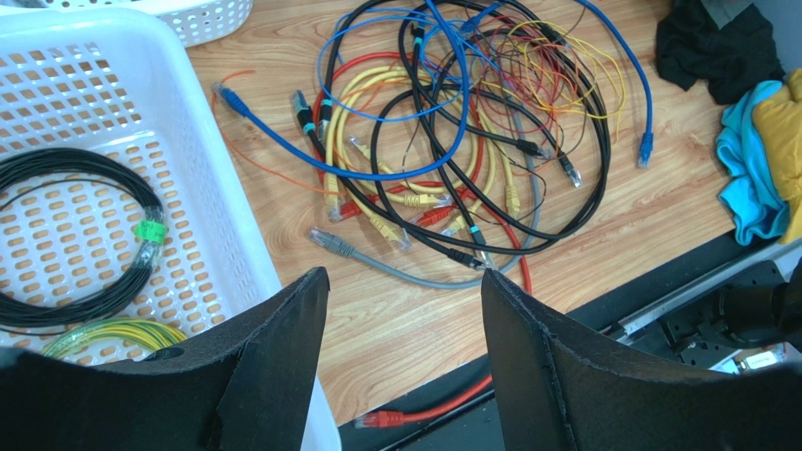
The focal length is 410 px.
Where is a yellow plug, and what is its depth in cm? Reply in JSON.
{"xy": [510, 193], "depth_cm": 42.8}
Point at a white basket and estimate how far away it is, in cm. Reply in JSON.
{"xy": [101, 93], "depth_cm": 30.6}
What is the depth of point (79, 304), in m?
0.30
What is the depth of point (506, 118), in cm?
46.1
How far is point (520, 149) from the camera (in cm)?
43.1
